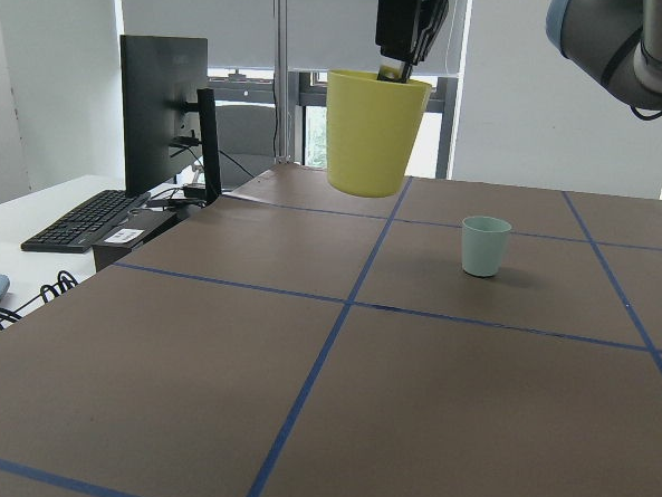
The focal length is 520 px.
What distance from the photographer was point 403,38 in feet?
1.18

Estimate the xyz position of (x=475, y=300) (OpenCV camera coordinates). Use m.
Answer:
(0.214, 0.078, 0.774)

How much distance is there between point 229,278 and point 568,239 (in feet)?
2.20

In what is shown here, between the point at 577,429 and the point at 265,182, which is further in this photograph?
the point at 265,182

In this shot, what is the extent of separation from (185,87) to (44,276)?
0.57m

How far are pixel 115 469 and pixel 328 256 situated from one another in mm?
527

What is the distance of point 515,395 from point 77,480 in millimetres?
441

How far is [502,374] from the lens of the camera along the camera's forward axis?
0.60 m

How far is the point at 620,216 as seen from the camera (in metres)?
1.18

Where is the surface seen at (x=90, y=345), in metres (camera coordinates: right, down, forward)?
(-0.290, 0.118, 0.621)

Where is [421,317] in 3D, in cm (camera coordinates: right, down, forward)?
(12.6, 9.6, 72.1)

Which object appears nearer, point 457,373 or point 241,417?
point 241,417

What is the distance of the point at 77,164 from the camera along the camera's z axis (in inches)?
98.82

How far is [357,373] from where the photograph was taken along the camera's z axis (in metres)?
0.59

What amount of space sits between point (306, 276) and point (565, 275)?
435mm

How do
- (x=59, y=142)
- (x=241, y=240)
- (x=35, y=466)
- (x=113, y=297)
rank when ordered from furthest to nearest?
(x=59, y=142)
(x=241, y=240)
(x=113, y=297)
(x=35, y=466)

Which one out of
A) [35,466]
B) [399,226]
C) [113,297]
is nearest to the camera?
[35,466]

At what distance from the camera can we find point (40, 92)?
224.3 centimetres

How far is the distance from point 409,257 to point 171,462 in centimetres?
56.7

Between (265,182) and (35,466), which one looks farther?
(265,182)

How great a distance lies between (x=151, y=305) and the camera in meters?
0.72

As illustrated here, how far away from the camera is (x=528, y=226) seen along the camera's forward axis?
3.617ft

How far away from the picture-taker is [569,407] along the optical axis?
55.5 cm
